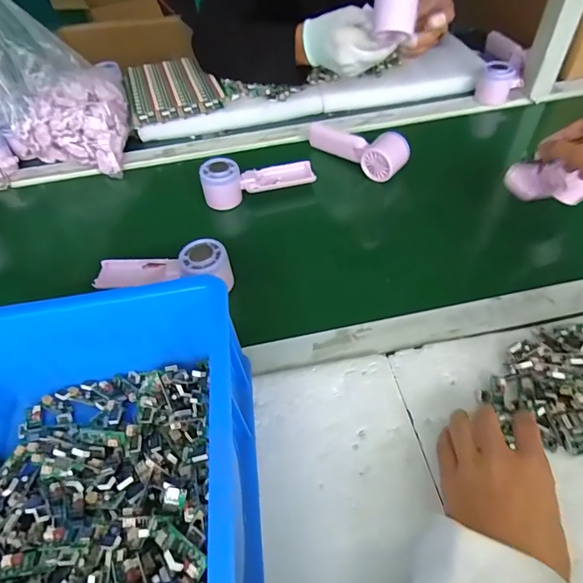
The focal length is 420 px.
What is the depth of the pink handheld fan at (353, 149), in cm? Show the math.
Edge pixels: (309, 144), (410, 155)
Actual span ≈ 15.9 cm
Span in the image = √((410 − 309)² + (155 − 144)²) = 102 px
Depth = focal length × actual span ÷ span in the image = 420 × 15.9 ÷ 102 = 65.5 cm
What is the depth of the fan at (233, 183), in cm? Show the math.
Edge pixels: (202, 191), (308, 160)
Actual span ≈ 16.5 cm
Span in the image = √((308 − 202)² + (191 − 160)²) = 110 px
Depth = focal length × actual span ÷ span in the image = 420 × 16.5 ÷ 110 = 63.0 cm
